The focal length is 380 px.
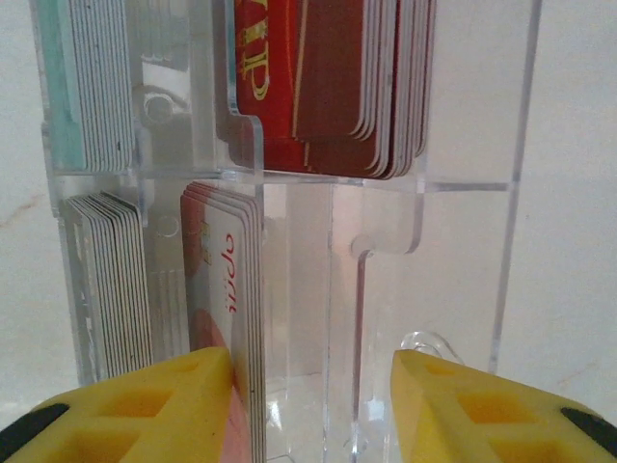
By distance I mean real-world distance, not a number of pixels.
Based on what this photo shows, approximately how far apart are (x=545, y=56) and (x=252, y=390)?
0.21 meters

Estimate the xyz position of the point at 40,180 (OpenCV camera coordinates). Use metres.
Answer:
(-0.091, -0.017, 0.129)

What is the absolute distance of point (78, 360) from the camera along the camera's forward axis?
14.2 cm

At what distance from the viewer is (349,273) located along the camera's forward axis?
176 millimetres

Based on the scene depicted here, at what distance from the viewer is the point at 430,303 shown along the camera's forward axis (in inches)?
7.77

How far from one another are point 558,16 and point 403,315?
17.1 centimetres

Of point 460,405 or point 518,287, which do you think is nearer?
point 460,405

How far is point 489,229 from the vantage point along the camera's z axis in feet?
0.66

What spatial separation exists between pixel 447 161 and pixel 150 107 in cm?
13.4

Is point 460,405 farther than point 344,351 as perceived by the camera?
No

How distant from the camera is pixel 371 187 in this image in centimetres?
17.1

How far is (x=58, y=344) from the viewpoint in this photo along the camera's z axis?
0.14 meters

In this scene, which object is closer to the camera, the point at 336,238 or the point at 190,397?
the point at 190,397

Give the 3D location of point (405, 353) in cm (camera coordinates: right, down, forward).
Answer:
(2.3, 2.8, 8.7)

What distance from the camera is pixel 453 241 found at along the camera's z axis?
19.5cm

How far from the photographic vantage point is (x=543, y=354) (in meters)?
0.24

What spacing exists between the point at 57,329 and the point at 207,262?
0.279 feet

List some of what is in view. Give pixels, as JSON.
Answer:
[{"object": "clear plastic box", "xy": [521, 145]}]
